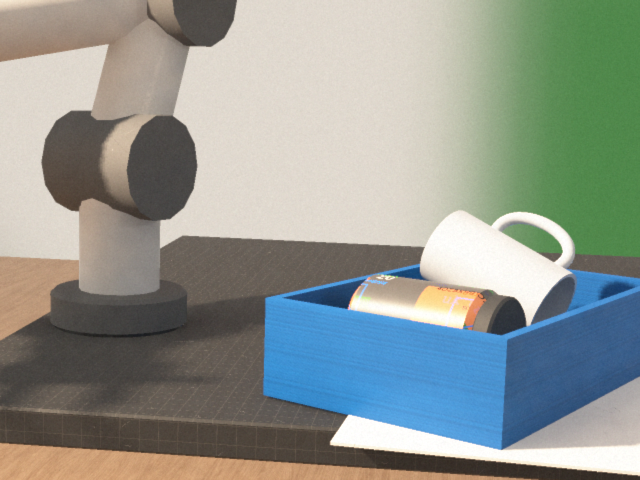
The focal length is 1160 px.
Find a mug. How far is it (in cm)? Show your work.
Position in the image: (502, 262)
Endpoints: (437, 227), (575, 289)
Span in pixels = sqrt((575 - 437)**2 + (289 - 227)**2) = 151 px
Actual span ~ 12.1 cm
Depth = focal length * actual span / span in pixels = 1160 * 12.1 / 151 = 93.0 cm
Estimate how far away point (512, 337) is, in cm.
76.0
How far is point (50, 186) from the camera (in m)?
1.090
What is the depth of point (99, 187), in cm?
105.4
